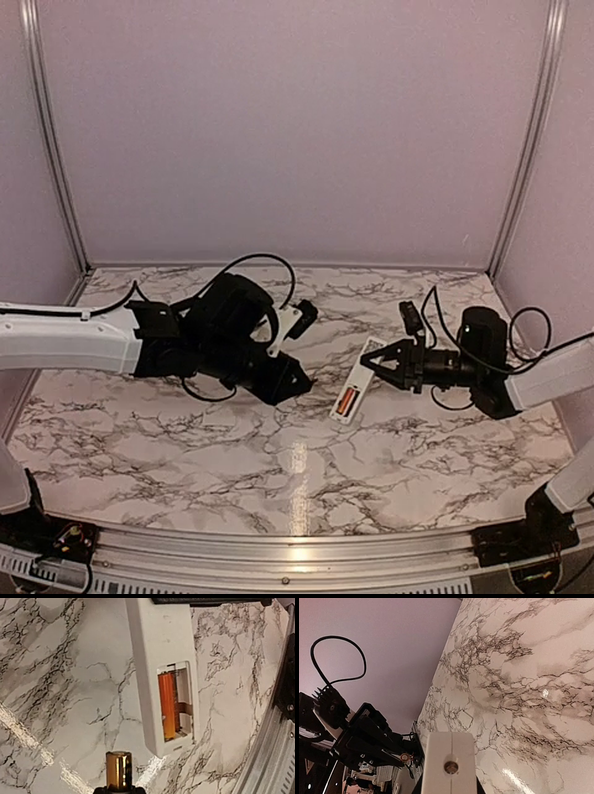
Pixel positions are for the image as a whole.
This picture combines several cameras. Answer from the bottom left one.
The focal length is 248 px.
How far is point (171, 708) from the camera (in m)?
0.15
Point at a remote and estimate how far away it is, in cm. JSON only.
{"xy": [153, 621], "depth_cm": 13.5}
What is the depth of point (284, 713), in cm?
34.9
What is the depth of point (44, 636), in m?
0.26
